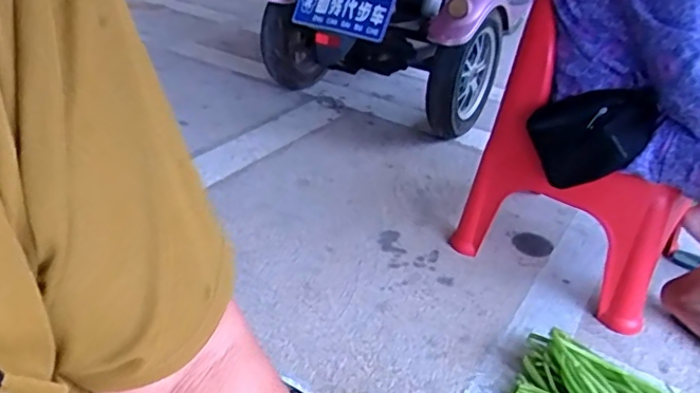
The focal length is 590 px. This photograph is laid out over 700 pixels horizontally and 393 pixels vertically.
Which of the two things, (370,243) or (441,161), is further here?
(441,161)

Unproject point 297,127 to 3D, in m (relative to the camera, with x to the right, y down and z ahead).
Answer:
(-0.162, -0.215, 1.824)

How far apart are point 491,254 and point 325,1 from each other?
32.21 inches

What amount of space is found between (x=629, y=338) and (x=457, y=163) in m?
0.719

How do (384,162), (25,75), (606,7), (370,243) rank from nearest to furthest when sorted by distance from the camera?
(25,75), (606,7), (370,243), (384,162)

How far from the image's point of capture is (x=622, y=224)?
3.504 feet

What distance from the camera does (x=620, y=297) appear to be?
1132 mm

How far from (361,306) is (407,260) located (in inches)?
7.85

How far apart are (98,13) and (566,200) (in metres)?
1.053

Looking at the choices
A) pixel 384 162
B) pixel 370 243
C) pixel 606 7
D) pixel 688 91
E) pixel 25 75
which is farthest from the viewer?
pixel 384 162

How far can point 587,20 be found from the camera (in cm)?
104.3

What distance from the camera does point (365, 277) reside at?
47.35 inches

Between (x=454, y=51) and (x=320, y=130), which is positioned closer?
(x=454, y=51)

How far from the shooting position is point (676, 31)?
90.5 cm

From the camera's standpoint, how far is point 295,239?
1.330 meters

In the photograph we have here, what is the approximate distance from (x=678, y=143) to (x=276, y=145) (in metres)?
1.097

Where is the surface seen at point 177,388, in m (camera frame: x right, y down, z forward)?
(-0.079, 0.088, 0.268)

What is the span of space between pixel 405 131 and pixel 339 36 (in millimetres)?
401

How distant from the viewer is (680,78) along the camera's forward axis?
0.939 m

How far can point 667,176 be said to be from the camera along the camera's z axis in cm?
99.5

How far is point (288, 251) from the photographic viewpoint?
1273mm

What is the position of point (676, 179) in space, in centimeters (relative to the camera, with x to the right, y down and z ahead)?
(54.8, -2.9, 98.9)

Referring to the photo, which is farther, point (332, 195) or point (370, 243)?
point (332, 195)
